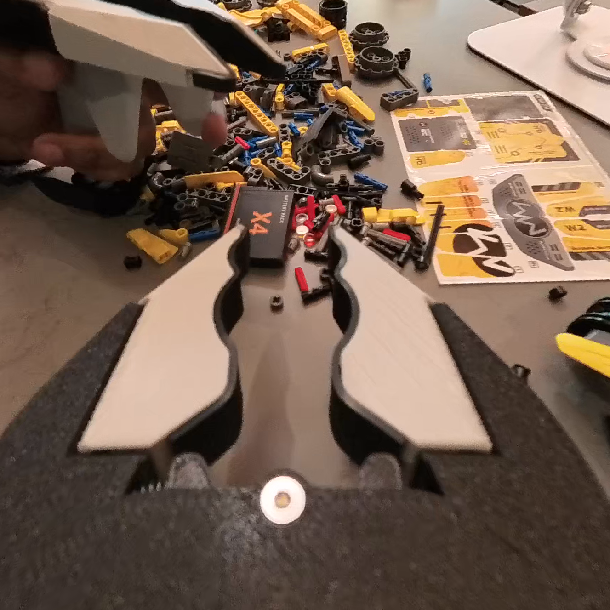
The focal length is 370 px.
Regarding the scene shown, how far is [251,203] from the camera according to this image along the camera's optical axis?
0.723 ft

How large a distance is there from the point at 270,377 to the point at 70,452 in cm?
12.1

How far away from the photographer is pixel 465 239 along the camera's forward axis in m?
0.222

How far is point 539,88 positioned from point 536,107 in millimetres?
31

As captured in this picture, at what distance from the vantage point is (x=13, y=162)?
24.0 cm

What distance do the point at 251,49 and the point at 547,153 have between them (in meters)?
0.232

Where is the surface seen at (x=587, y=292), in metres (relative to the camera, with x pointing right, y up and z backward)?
(0.148, 0.008, -0.201)

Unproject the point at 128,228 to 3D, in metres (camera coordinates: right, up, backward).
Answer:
(-0.117, 0.051, -0.235)

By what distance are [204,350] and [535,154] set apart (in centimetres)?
28.1

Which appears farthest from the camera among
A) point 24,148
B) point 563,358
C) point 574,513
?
point 24,148

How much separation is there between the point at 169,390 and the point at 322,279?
141mm

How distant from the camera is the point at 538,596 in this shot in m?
0.049

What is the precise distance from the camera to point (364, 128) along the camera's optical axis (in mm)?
274

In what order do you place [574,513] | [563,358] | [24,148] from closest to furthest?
1. [574,513]
2. [563,358]
3. [24,148]

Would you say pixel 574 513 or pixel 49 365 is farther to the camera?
pixel 49 365

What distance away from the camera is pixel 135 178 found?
22.6 centimetres

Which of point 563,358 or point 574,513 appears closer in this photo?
point 574,513

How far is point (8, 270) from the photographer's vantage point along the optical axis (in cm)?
21.9

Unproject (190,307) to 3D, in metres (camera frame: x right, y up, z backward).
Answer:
(-0.029, 0.000, -0.093)

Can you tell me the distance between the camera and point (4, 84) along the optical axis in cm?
15.8

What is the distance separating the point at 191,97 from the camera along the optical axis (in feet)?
0.553

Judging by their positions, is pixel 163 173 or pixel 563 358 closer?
pixel 563 358

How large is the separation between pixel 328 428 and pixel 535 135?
0.262m
